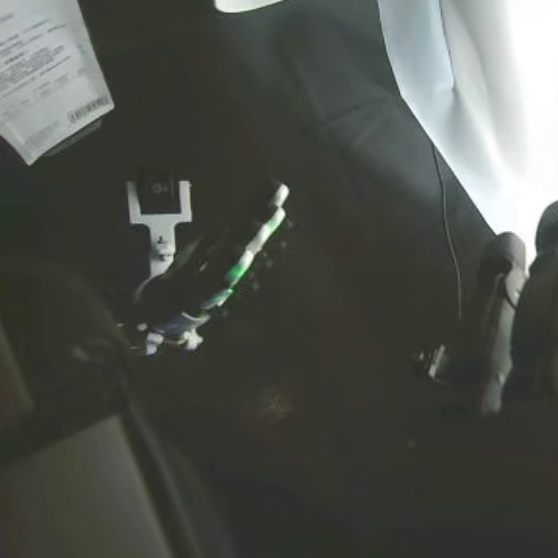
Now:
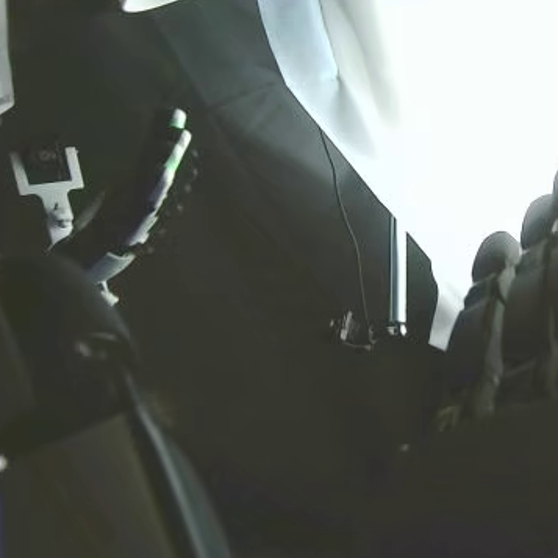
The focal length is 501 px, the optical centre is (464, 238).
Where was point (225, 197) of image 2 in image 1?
[331, 209]
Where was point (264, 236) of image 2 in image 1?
[366, 253]
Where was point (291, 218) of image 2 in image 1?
[394, 236]
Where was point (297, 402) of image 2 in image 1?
[382, 432]
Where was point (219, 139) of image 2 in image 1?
[329, 153]
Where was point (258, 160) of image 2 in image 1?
[367, 173]
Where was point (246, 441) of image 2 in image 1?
[327, 463]
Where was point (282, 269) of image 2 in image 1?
[380, 290]
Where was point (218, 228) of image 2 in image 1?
[321, 241]
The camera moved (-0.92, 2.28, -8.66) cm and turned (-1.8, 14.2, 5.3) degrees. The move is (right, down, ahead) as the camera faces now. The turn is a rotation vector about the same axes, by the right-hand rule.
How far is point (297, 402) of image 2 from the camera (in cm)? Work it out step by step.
In image 1: (382, 432)
Lens distortion: small
With the camera's turn undone = (382, 432) rotated by (1.8, -14.2, -5.3) degrees = (268, 440)
Shift in y = 440 - 402 = 38 px
Pixels from centre = 440 - 238 = 202 px
Depth = (focal length * move down - pixels from centre * move ahead) / shift = (501 * 2.28 - 202 * (-8.66)) / 38 = (1142.28 - (-1749.32)) / 38 = 2891.6 / 38 = 76.1 cm
